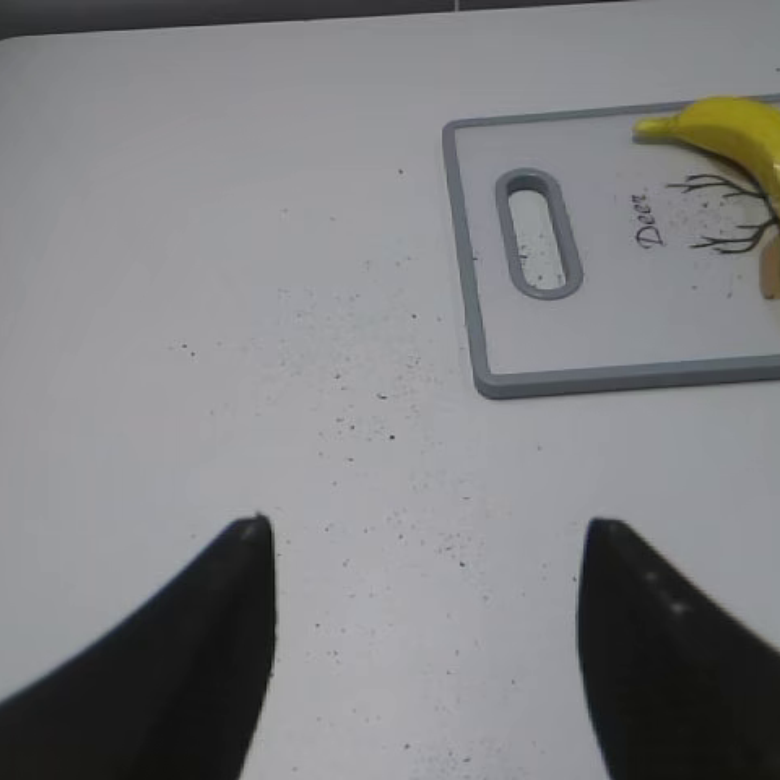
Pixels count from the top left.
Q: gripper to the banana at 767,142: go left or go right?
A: My answer: right.
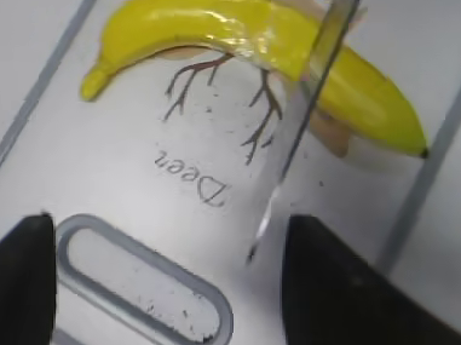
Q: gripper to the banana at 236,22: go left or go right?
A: My answer: right.
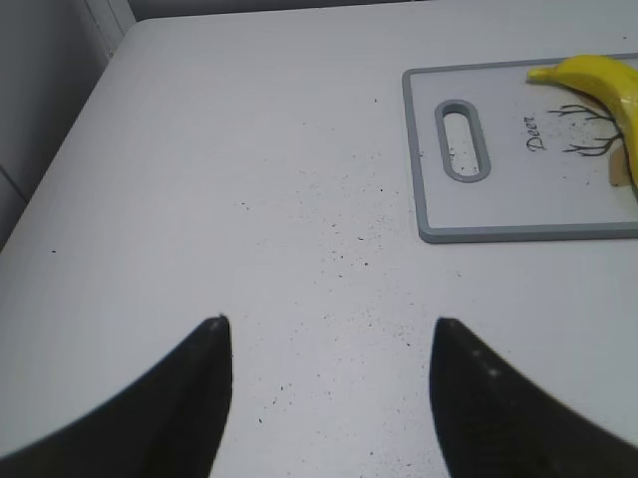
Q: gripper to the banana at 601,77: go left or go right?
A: My answer: right.
